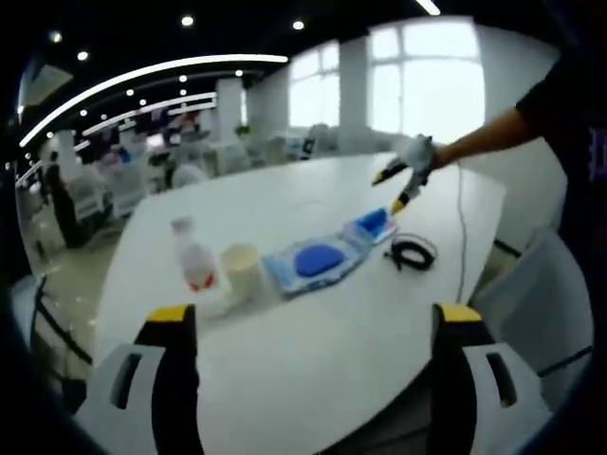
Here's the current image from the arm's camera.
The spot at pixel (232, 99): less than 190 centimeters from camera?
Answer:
No.
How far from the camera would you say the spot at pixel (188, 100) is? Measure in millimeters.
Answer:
4087 millimeters.
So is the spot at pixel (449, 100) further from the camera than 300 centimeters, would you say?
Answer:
No.
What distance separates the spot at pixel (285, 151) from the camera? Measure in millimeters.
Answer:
2947 millimeters.
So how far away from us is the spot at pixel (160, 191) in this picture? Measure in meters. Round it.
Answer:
1.94 meters.
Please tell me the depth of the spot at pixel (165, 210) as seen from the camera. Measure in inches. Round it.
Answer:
26 inches.
